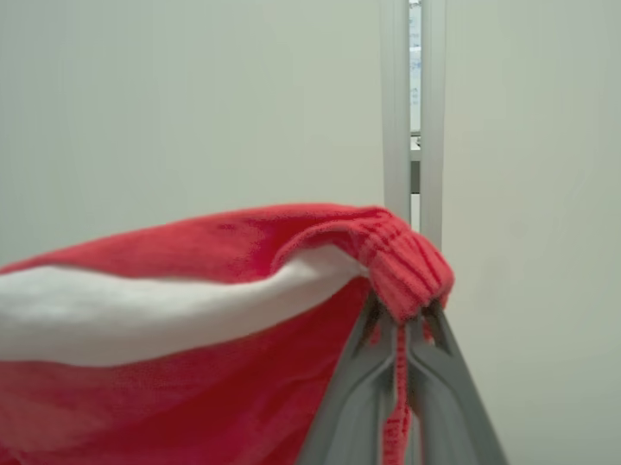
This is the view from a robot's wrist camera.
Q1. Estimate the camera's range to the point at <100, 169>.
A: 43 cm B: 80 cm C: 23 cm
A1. B

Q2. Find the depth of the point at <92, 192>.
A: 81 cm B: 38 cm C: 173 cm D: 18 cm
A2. A

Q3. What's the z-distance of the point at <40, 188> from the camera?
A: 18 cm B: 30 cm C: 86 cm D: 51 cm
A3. C

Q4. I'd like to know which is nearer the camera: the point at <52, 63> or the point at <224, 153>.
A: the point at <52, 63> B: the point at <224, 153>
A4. B

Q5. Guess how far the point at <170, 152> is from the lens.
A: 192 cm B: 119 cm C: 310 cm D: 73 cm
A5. D

